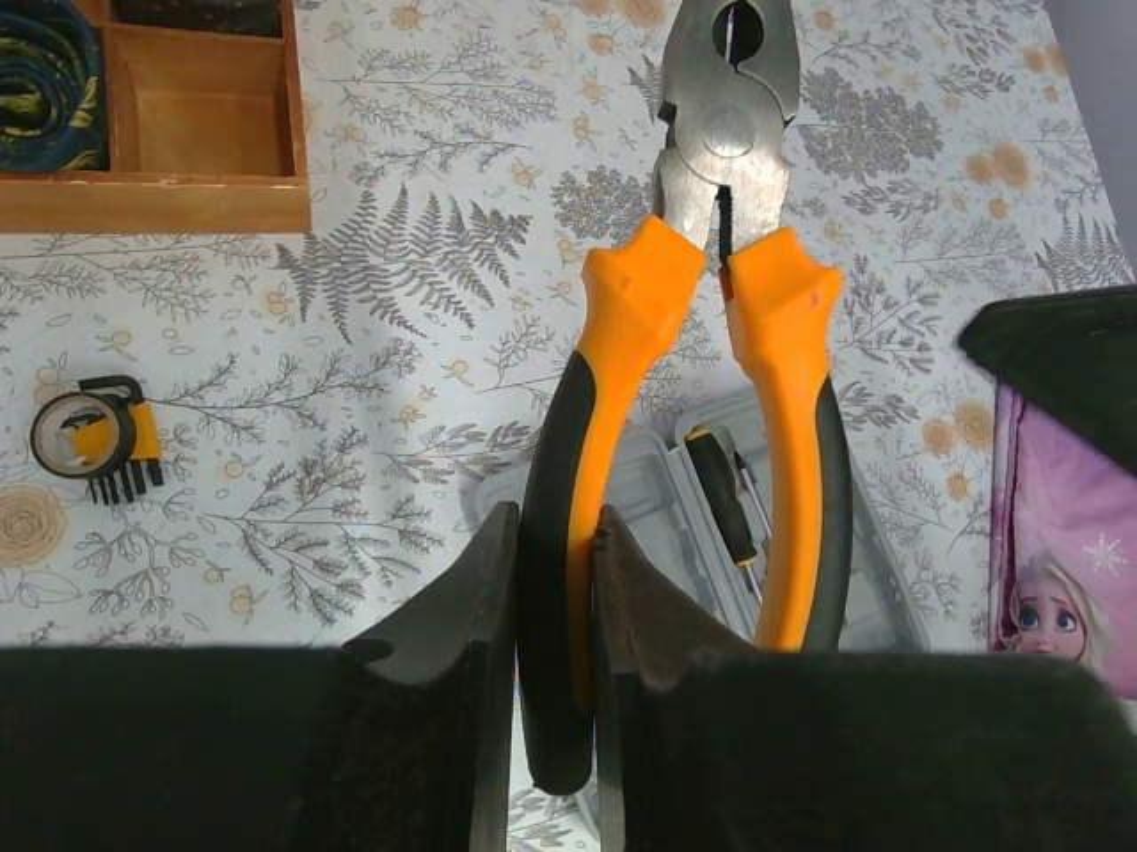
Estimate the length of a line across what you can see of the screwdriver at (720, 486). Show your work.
Physical size ≈ 8.9 cm
Endpoints: (698, 428), (752, 567)
Size in pixels = √((752 - 698)² + (567 - 428)²) = 149 px
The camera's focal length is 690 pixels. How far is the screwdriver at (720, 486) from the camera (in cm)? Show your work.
Distance = focal length × physical size / size in pixels = 690 × 8.9 / 149 = 41.2 cm
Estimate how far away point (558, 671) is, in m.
0.119
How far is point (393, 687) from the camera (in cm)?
4.2
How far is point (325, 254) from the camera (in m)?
0.398
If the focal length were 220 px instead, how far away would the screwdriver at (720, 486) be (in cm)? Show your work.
Distance = focal length × physical size / size in pixels = 220 × 8.9 / 149 = 13.1 cm
